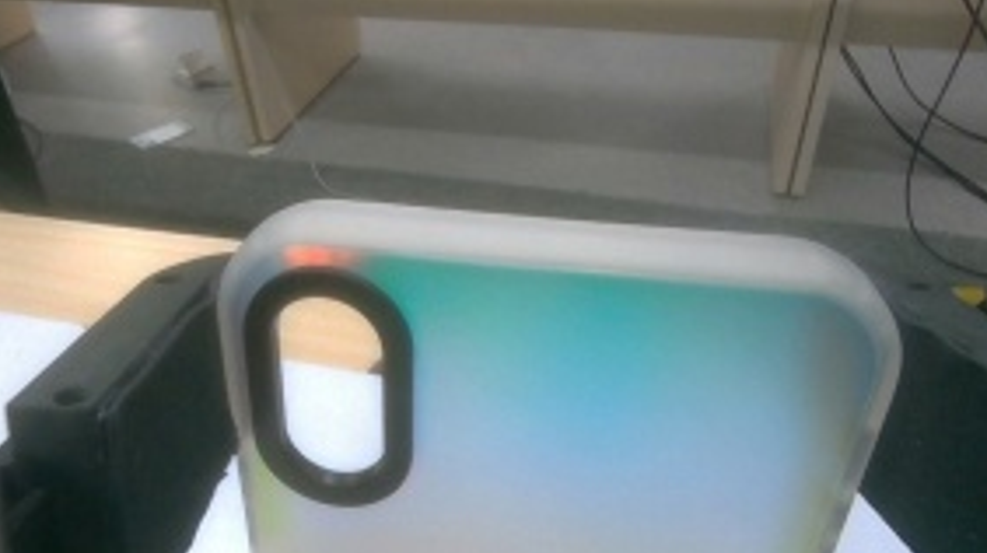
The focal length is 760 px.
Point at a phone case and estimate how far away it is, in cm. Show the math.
Location: (642, 372)
Edge pixels: (243, 434), (873, 434)
Apparent size = 873 - 243 = 630 px
Actual size ~ 6.9 cm
Distance = focal length * actual size / apparent size = 760 * 6.9 / 630 = 8.3 cm
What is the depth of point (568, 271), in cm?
7.5
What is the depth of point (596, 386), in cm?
8.0
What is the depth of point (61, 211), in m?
1.63
